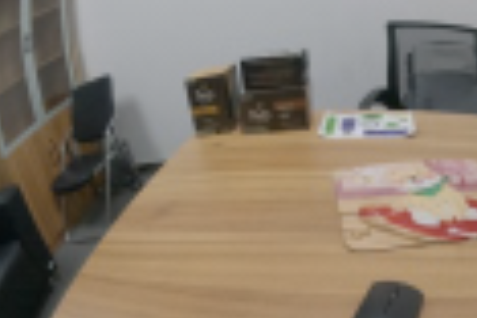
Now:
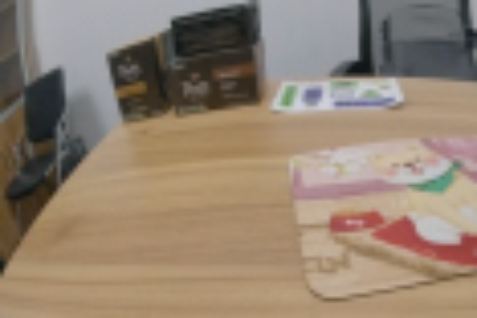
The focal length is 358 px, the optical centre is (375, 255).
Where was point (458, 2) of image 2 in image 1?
[474, 36]
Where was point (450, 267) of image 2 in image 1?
[430, 238]
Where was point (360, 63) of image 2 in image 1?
[388, 91]
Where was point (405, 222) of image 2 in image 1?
[406, 212]
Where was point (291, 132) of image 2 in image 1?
[333, 153]
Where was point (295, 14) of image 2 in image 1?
[330, 42]
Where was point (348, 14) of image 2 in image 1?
[376, 43]
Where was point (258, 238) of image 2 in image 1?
[314, 219]
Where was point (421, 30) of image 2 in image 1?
[440, 63]
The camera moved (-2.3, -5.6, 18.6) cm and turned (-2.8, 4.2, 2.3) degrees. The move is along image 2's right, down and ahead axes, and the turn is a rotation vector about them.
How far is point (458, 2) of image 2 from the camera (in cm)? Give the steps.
Same point in image 1: (474, 36)
Lens distortion: too large to triangulate
Estimated depth ≈ 108.0 cm
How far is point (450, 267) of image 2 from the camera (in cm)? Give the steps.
Same point in image 1: (430, 238)
Lens distortion: small
Corrected for the turn = (430, 238) rotated by (2.8, -4.2, -2.3) degrees = (402, 219)
Parallax in x = 402 - 450 = -48 px
Pixels from centre = 402 - 375 = 27 px
Depth = (focal length * move right - pixels from centre * move ahead) / parallax = (358 * (-2.3) - 27 * 18.6) / (-48) = (-823.4 - 502.2) / (-48) = -1325.6 / (-48) = 27.6 cm
